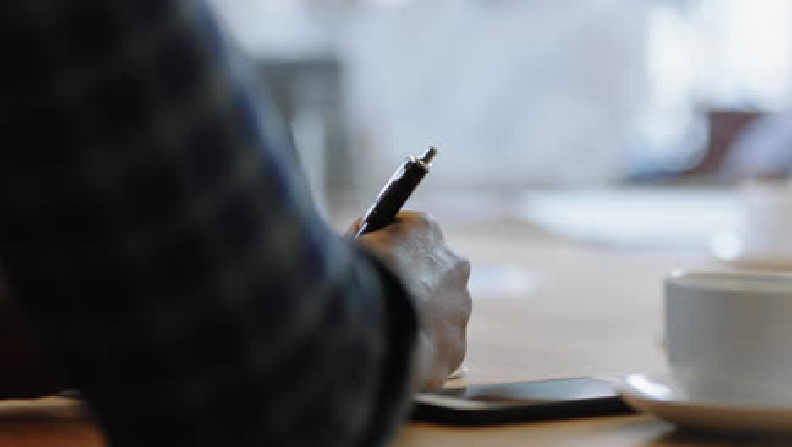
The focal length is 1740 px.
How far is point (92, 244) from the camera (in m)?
0.660
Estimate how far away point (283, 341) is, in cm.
68.8
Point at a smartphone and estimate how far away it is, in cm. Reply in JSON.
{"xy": [520, 402], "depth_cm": 92.4}
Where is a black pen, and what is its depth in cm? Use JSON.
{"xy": [396, 192], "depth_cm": 96.6}
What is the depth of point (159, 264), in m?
0.667
